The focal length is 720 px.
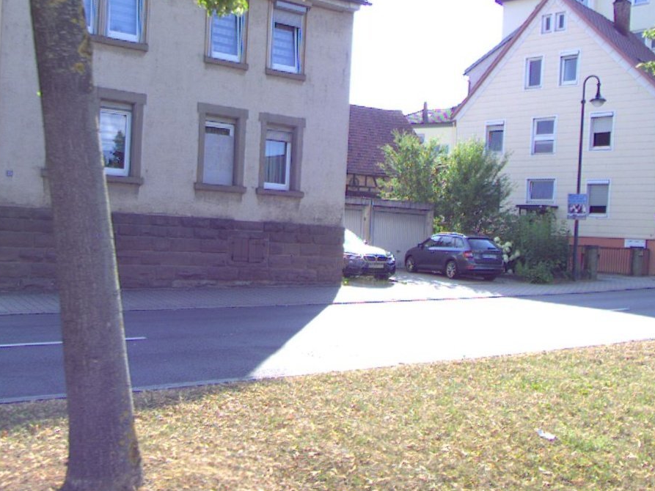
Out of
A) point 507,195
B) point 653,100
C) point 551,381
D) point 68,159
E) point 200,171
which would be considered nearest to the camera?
point 68,159

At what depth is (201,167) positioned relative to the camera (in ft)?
55.2

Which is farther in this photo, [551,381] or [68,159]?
[551,381]

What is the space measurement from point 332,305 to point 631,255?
1998 centimetres

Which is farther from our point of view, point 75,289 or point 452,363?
point 452,363

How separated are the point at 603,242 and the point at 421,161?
859 centimetres

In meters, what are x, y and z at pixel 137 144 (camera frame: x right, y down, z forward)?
(-4.22, -2.15, 15.61)

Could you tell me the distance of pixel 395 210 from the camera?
2905 cm

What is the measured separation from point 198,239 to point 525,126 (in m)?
22.7

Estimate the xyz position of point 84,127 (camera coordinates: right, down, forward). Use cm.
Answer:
(-106, -49, 304)

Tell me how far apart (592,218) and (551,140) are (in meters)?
3.89

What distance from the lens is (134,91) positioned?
1546 cm

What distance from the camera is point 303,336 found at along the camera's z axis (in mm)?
10010

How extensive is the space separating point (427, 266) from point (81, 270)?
24.5 m

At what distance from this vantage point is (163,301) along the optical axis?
13935mm

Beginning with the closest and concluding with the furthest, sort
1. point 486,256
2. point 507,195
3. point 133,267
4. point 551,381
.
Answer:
point 551,381, point 133,267, point 486,256, point 507,195

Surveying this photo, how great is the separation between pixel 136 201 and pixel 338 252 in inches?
232

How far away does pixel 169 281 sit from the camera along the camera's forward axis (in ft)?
53.0

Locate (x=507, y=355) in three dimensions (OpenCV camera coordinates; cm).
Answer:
(192, 115, 818)

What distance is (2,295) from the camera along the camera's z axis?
42.5 feet

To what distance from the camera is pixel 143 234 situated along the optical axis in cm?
1571

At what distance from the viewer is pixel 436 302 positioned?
16094mm

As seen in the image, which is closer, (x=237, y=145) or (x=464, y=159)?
(x=237, y=145)
